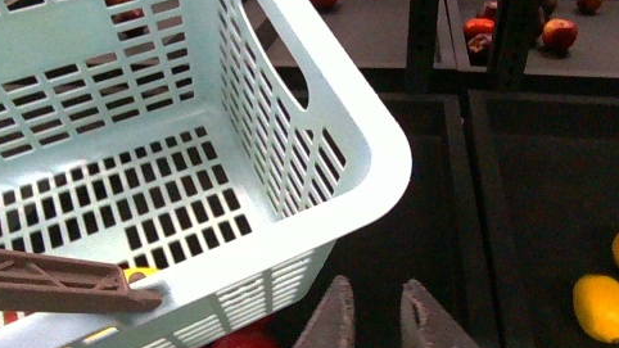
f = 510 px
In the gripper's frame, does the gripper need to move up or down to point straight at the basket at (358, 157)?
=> down
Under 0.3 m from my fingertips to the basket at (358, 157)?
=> yes
